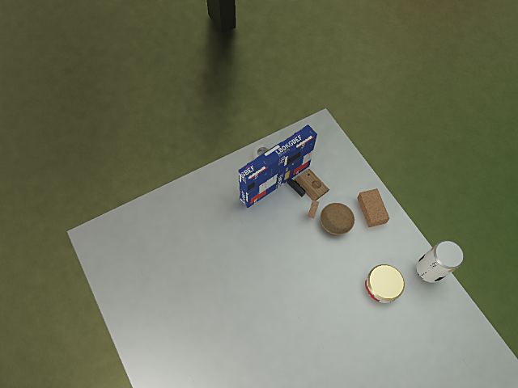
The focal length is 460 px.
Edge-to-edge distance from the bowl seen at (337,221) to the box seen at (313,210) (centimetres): 1.2
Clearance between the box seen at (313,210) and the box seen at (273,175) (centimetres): 9.8
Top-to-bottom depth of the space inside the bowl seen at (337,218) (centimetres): 1.7
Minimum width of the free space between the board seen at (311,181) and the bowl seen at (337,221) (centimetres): 3.4
